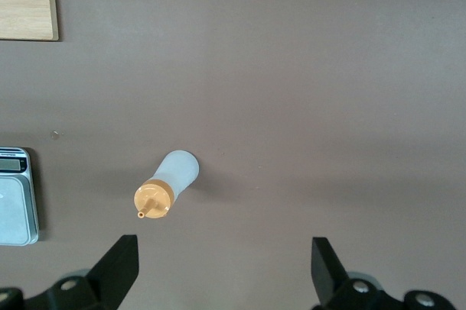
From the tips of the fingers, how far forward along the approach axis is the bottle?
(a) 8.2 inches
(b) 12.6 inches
b
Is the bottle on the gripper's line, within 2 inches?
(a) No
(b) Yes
a
